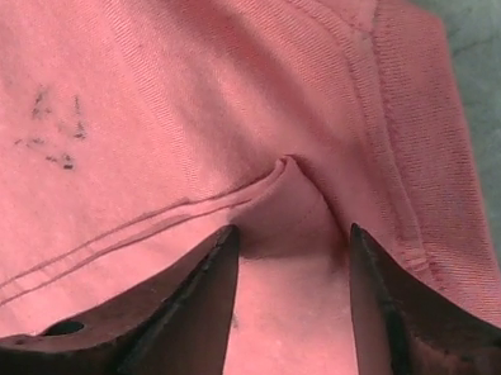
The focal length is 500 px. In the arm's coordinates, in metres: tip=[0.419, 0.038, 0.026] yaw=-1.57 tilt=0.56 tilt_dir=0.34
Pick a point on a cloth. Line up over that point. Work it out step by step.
Cloth: at (135, 72)
Spot straight below the gripper: (296, 230)
Gap right in the image: about -0.044 m
Gap up in the image: about 0.049 m
Image right, in the arm's axes = (cos(yaw), sin(yaw)) = (cos(-1.57), sin(-1.57)) = (0.001, -1.000)
Image up, in the arm's axes = (-sin(yaw), cos(yaw)) = (1.000, 0.001)
Move = gap right * image right + gap up * image up = -0.044 * (0.001, -1.000) + 0.049 * (1.000, 0.001) = (0.049, 0.044) m
Target = tip + move = (0.419, 0.038) + (0.049, 0.044) = (0.468, 0.082) m
Length of the move = sqrt(0.049^2 + 0.044^2) = 0.066 m
Lined up before the move (within 0.02 m)? 0.066 >= 0.02, so no
